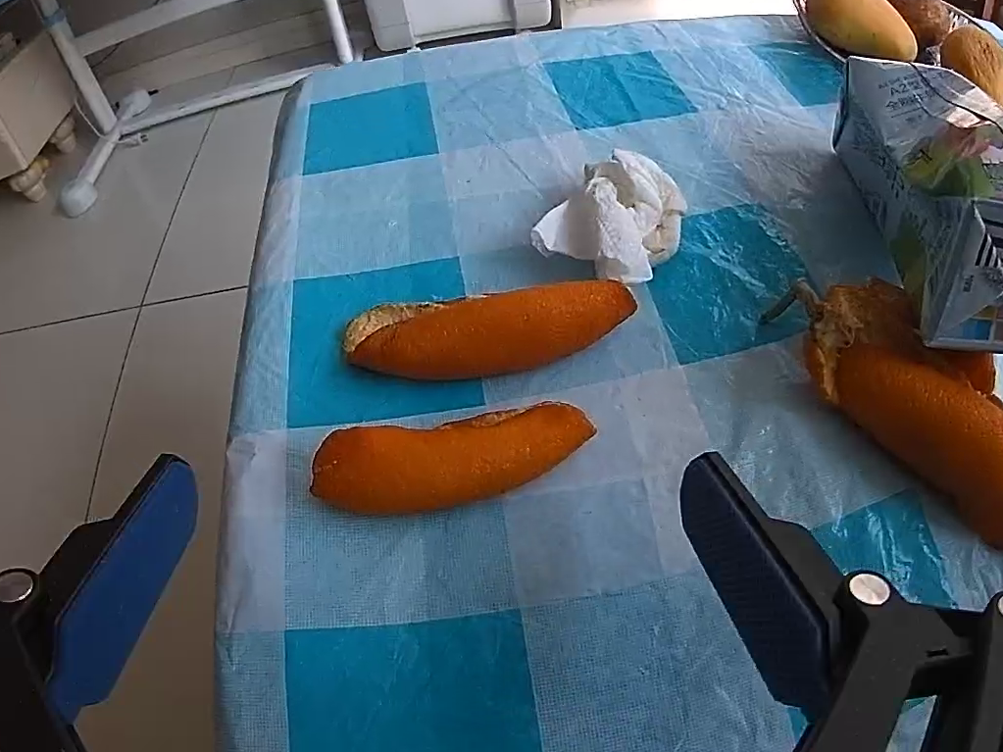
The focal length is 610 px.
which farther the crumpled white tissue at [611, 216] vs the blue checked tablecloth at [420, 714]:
The crumpled white tissue
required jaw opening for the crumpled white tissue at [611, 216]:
33 millimetres
